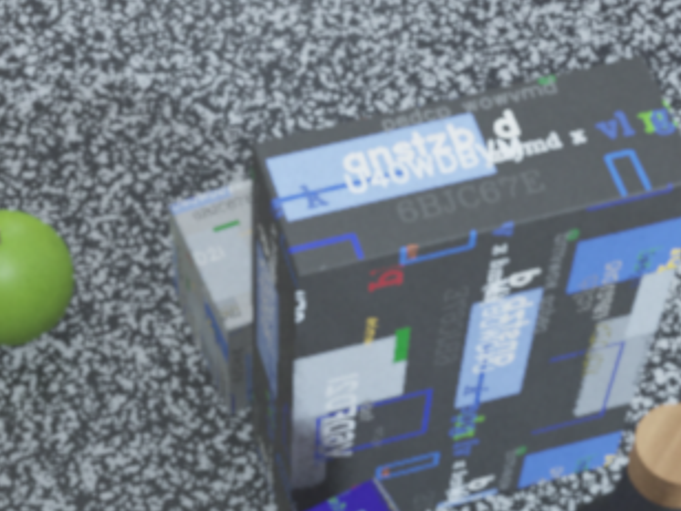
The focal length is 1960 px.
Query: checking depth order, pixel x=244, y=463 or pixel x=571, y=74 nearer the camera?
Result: pixel x=571, y=74
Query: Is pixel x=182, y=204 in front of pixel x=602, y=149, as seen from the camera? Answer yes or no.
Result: no
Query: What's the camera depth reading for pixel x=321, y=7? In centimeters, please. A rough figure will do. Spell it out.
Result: one hundred five centimetres
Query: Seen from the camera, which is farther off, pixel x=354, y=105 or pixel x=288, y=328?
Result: pixel x=354, y=105
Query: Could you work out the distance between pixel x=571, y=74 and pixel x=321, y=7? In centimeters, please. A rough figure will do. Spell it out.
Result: thirty-three centimetres
